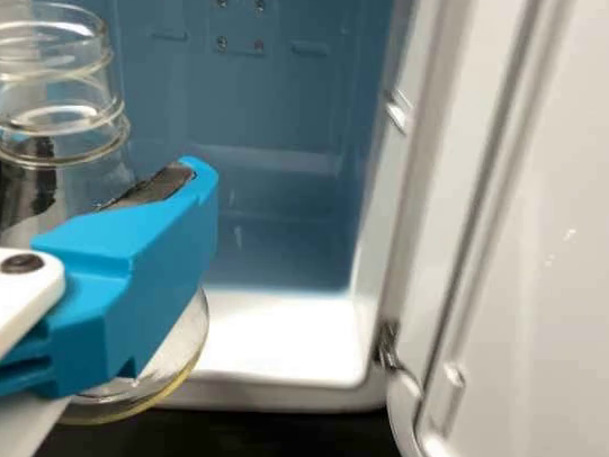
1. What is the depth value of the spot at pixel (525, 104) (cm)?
18.0
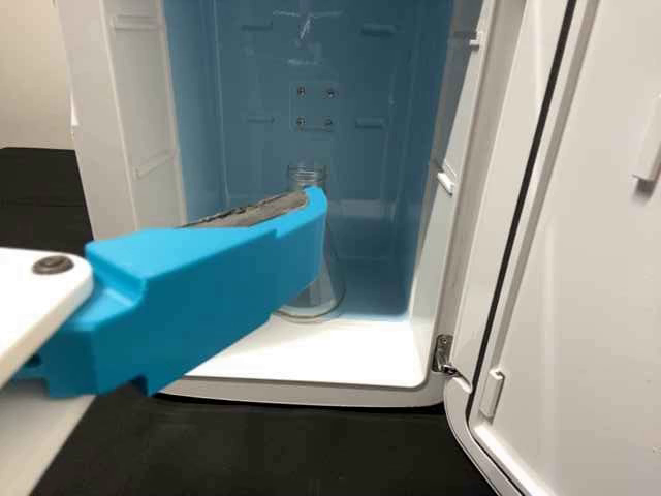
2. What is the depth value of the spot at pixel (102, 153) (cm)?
29.3
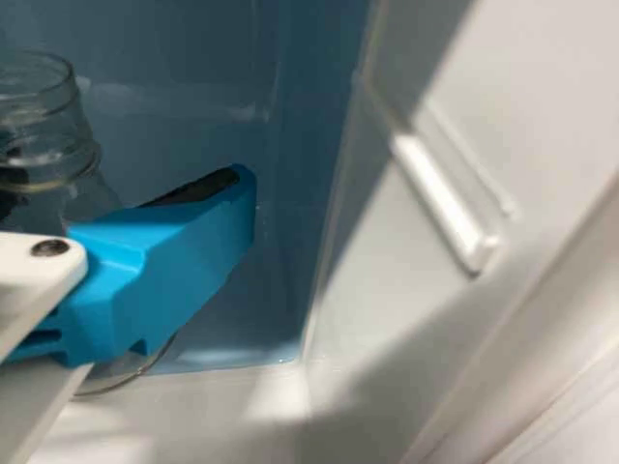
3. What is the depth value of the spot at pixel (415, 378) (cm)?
9.4
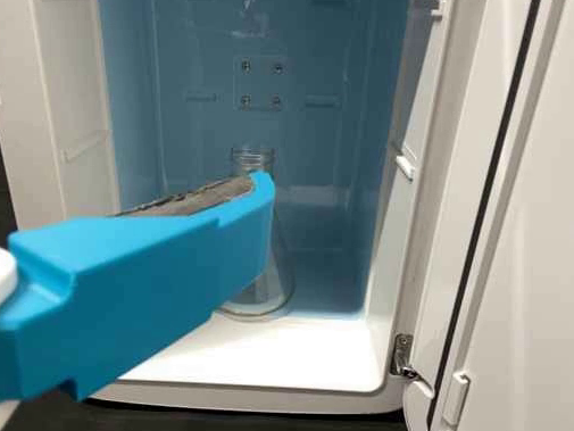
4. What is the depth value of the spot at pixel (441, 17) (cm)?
26.6
